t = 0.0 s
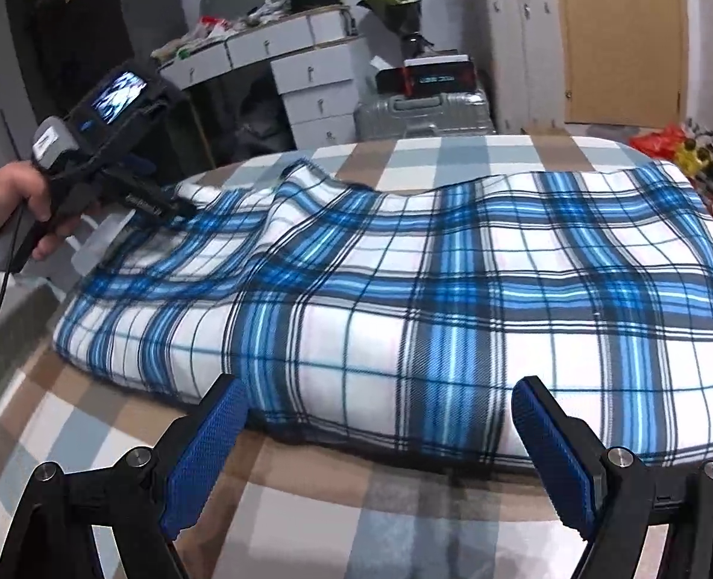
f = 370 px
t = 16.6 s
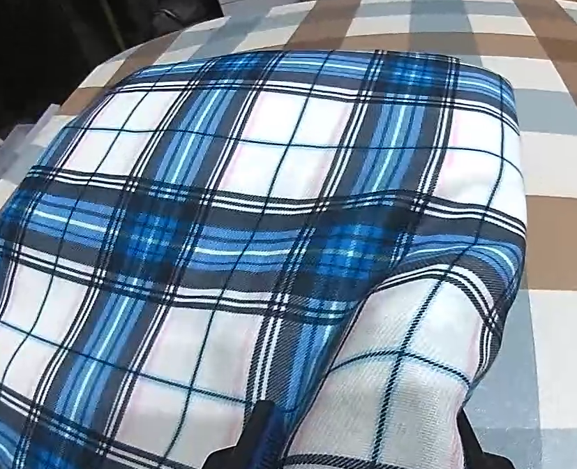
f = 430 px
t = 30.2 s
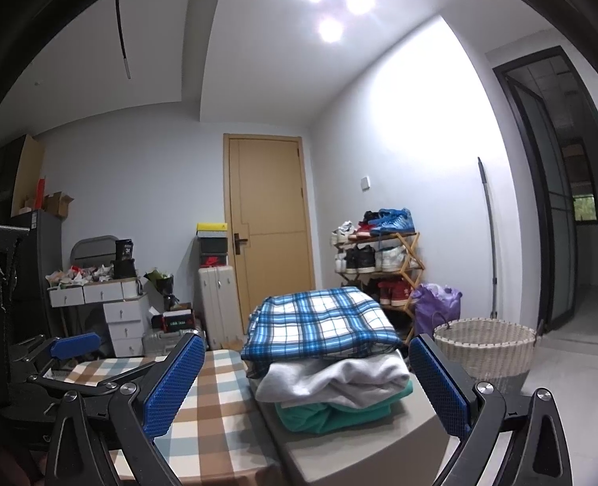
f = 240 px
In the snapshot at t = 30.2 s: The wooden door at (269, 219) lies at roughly 256 cm from the camera.
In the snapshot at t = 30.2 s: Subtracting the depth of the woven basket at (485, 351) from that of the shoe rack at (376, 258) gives 89 cm.
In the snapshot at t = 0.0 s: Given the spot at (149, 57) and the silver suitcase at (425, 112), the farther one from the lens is the spot at (149, 57).
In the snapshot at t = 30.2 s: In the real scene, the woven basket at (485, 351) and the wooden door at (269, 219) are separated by 227 cm, point to point.
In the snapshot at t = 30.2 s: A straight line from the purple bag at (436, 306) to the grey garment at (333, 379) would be 103 cm long.
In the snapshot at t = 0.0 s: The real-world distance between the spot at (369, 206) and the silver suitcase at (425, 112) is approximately 96 cm.
